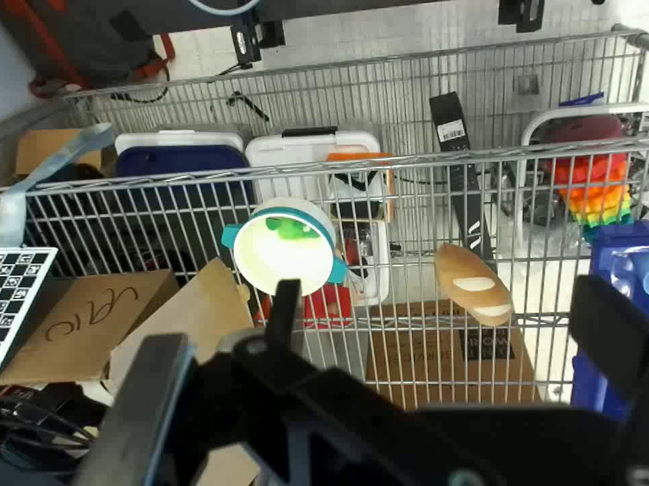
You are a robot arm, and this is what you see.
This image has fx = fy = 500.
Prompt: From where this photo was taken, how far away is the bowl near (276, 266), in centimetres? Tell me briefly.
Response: Looking through the camera, the bowl near (276, 266) is about 66.8 centimetres away.

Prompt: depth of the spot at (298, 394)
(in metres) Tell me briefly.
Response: The spot at (298, 394) has a depth from the camera of 0.090 metres.

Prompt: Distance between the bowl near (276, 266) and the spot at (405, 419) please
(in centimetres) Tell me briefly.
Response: The bowl near (276, 266) and the spot at (405, 419) are 59.0 centimetres apart.

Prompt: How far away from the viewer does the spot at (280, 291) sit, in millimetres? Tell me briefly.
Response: The spot at (280, 291) appears at a camera distance of 143 millimetres.

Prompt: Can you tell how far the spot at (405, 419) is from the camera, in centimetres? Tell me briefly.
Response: The depth of the spot at (405, 419) is 8.3 centimetres.

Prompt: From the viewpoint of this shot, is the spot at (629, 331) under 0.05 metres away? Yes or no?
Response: no

